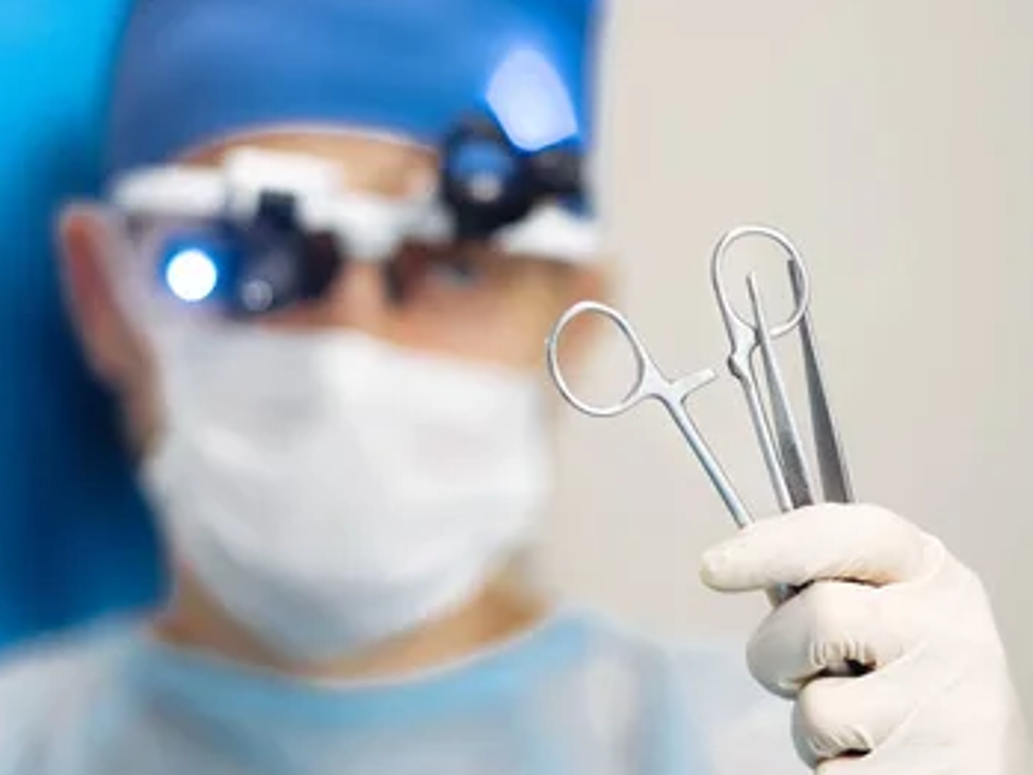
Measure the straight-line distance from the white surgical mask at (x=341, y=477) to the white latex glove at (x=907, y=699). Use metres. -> roughly 0.24 meters
